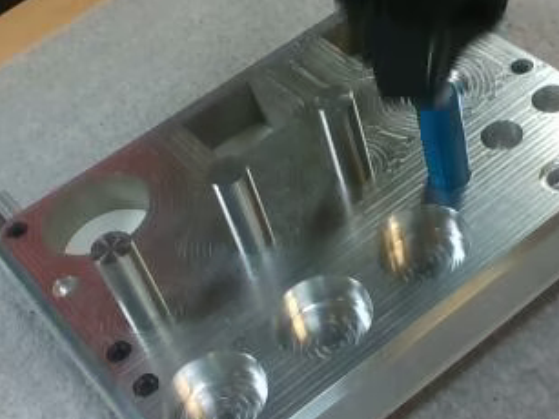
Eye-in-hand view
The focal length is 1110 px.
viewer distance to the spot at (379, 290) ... 43 centimeters.
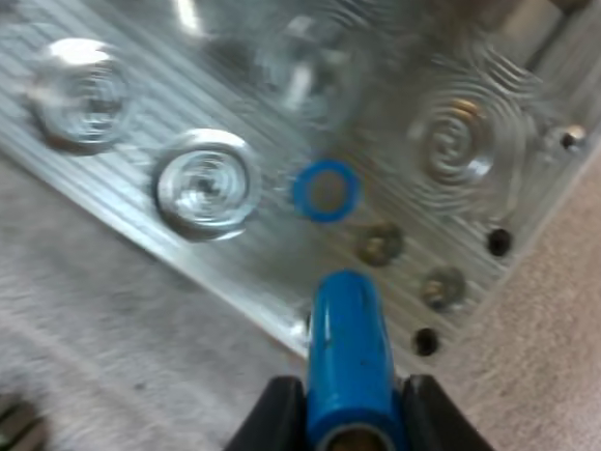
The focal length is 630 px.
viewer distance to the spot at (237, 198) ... 23 centimeters.
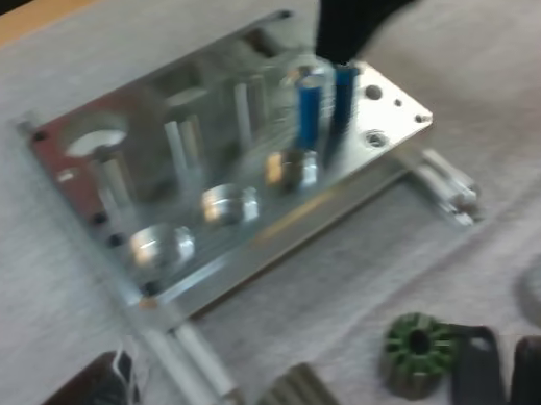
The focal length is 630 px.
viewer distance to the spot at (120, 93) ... 48 centimeters.
